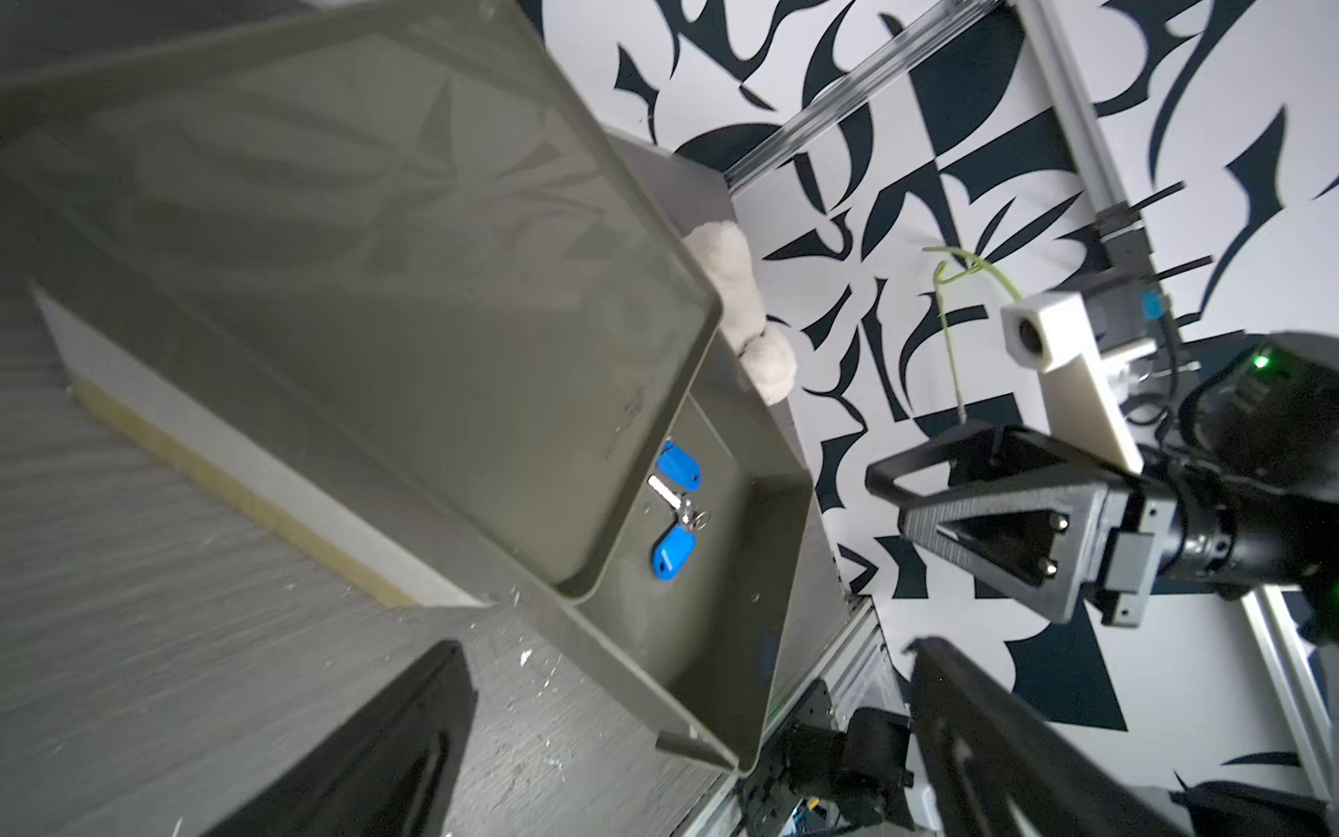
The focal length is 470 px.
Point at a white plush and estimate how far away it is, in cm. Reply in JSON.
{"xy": [718, 245], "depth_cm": 52.8}
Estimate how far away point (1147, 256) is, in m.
0.518
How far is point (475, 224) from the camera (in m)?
0.192
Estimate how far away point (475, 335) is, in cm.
18.0
